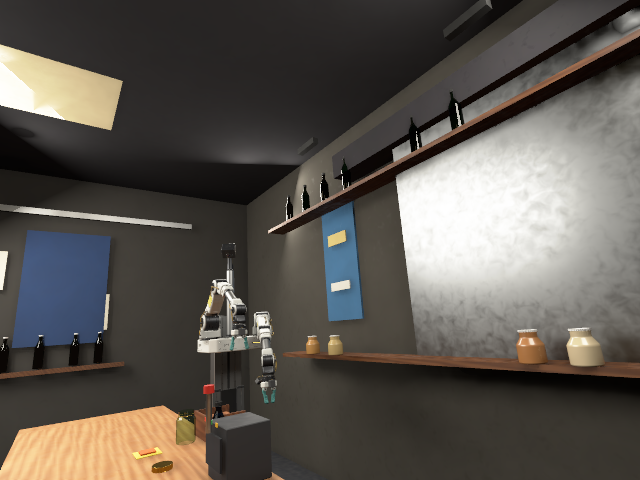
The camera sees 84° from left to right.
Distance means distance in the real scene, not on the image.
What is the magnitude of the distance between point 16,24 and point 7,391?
2994mm

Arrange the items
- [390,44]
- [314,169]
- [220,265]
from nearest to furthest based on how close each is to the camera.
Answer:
[390,44], [314,169], [220,265]

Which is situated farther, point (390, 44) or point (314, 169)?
point (314, 169)

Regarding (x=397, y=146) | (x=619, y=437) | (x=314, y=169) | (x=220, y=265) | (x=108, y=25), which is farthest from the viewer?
(x=220, y=265)

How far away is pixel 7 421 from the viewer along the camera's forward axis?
3.089m

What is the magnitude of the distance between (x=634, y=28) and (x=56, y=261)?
14.897 feet

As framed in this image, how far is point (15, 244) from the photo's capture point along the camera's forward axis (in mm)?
3395

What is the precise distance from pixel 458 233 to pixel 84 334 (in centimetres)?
358.9

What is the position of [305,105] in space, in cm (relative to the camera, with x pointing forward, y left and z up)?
(278.7, 11.4, 105.5)

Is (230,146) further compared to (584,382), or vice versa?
(230,146)

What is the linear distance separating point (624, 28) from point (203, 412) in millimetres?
2589

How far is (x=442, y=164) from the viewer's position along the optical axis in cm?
216.9

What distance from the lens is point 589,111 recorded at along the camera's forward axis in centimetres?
156.0

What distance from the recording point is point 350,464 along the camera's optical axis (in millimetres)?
2797

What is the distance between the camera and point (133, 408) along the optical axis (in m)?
3.635

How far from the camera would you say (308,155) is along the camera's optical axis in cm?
360.4

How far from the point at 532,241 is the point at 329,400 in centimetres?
216.2

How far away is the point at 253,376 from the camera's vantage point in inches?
169.82

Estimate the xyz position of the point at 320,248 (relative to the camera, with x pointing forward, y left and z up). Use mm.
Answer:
(3382, -5, -81)

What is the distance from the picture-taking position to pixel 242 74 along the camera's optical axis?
94.67 inches

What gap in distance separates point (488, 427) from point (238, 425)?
146.2cm

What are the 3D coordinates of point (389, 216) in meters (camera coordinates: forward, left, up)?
(2.676, -0.524, 0.177)
